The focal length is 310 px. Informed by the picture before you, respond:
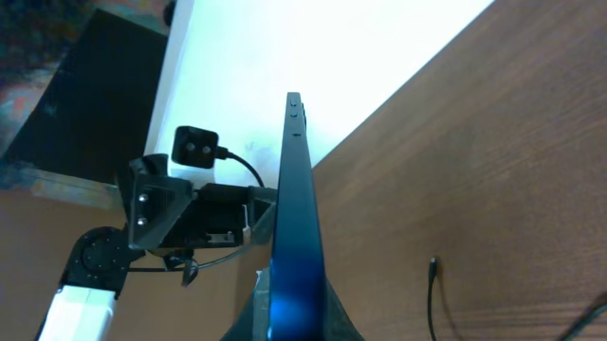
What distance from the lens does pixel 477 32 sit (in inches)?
17.34

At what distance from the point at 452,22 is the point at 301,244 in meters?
0.508

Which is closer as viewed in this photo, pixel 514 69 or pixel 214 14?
pixel 514 69

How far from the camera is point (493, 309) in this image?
0.319 meters

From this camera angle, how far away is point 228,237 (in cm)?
33.6

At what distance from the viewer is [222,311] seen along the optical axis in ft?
3.188

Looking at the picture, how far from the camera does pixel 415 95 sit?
0.522 metres

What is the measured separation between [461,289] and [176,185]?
0.331 meters

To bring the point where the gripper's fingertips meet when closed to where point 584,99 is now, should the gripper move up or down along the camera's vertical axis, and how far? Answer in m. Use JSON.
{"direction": "up", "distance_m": 0.103}

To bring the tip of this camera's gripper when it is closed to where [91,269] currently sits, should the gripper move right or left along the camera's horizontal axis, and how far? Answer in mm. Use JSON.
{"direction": "left", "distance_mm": 217}

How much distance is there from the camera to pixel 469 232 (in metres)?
0.368

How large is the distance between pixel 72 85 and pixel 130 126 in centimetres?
25.8

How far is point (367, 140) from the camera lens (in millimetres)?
609

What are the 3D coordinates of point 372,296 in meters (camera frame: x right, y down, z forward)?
(0.111, 0.198, 0.476)

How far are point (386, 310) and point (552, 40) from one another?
0.398 m

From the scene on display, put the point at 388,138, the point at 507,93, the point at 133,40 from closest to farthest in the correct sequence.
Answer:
the point at 507,93
the point at 388,138
the point at 133,40

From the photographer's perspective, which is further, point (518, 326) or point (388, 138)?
point (388, 138)

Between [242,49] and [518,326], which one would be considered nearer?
[518,326]

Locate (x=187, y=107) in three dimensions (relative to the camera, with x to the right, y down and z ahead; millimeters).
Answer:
(-229, -125, 619)

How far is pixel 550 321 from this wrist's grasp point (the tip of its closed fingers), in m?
0.307

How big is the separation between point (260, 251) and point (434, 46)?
0.717 meters

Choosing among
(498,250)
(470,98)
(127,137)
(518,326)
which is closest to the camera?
(518,326)

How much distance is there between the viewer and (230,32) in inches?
18.88

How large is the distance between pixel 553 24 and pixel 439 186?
0.226 m

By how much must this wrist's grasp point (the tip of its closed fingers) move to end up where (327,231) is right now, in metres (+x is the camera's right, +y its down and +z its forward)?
(0.056, 0.095, 0.548)

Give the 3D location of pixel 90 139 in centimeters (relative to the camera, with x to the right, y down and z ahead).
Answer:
(-73.7, -10.4, 107.0)

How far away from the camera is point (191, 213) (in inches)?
12.37
